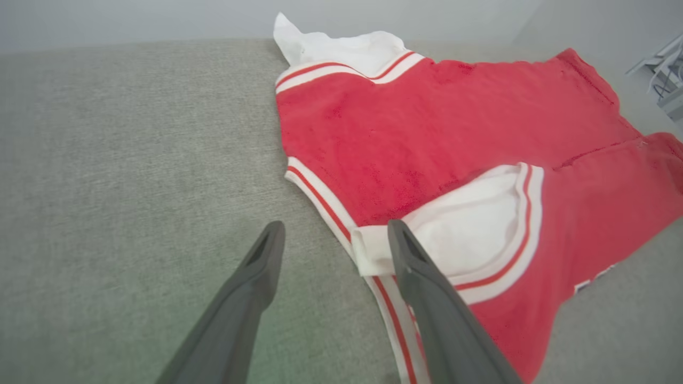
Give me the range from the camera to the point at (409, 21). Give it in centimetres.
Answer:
Approximately 46.9 centimetres.
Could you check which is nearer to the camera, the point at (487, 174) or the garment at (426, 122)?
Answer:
The point at (487, 174).
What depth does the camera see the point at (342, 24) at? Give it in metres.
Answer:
Approximately 0.427 metres.
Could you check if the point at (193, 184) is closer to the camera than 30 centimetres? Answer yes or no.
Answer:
Yes.
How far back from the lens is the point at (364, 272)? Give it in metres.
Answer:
Approximately 0.145 metres.
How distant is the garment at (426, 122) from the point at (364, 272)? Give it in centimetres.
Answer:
Approximately 14.0 centimetres.
